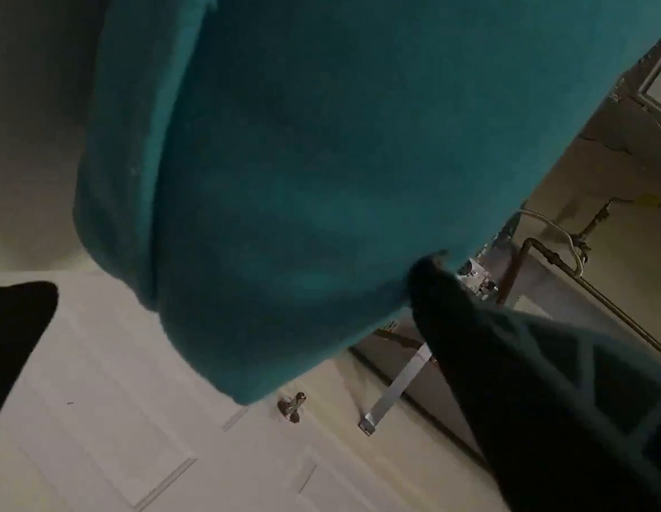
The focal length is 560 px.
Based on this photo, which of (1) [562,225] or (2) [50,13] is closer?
(2) [50,13]

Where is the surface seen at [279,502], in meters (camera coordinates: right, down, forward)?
(-0.098, 0.512, 1.179)

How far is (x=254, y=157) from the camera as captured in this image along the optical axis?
93 mm

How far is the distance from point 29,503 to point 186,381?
1.866ft

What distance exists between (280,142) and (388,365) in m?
1.811

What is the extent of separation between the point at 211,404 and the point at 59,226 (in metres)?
1.204

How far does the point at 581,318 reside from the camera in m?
1.748

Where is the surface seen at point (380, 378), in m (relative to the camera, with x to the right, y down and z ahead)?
(0.170, 0.409, 1.938)

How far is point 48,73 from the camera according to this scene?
107mm

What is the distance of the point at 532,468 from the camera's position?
86 mm

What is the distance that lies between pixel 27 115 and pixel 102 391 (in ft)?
3.479

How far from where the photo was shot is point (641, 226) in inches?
81.33

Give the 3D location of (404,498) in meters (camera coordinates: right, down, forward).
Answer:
(0.198, 0.632, 1.515)

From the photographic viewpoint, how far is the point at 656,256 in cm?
207.6

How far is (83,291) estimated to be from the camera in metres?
1.266

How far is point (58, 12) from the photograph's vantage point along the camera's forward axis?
9.7 centimetres

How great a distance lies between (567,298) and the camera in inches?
69.89

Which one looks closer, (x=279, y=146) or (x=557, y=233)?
(x=279, y=146)

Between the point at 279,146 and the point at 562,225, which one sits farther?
the point at 562,225

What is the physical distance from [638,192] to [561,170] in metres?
0.286

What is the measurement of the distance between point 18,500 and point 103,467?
19.9 cm
